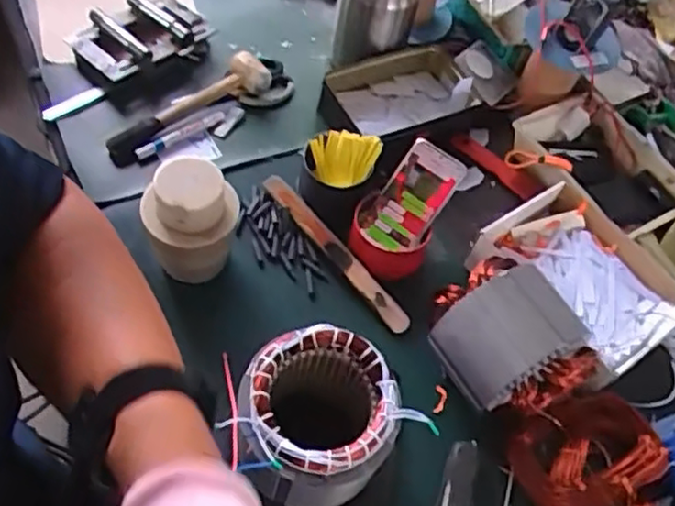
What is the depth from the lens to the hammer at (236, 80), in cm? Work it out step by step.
Edge pixels: (107, 149), (264, 64)
True span across the view ~ 26.0 cm
Apparent span = sqrt((264 - 107)**2 + (149 - 64)**2) = 179 px
Focal length ~ 690 px
Distance = focal length * true span / apparent span = 690 * 26.0 / 179 = 100.2 cm
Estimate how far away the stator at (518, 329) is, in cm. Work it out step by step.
Edge pixels: (447, 374), (559, 293)
True span across the view ~ 15.7 cm
Apparent span = sqrt((559 - 447)**2 + (374 - 293)**2) = 138 px
Distance = focal length * true span / apparent span = 690 * 15.7 / 138 = 78.5 cm
